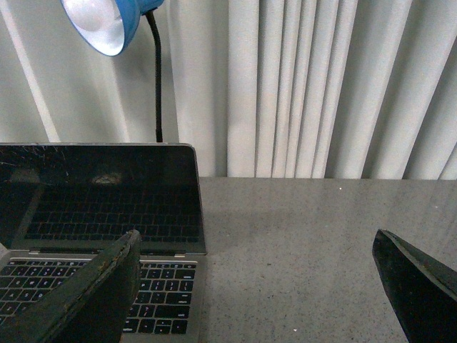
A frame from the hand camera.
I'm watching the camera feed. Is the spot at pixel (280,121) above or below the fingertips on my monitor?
above
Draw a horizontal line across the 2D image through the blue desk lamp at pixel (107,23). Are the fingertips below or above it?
below
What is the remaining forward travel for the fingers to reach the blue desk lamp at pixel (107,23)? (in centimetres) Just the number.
33.2
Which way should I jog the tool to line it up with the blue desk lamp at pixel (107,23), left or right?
left
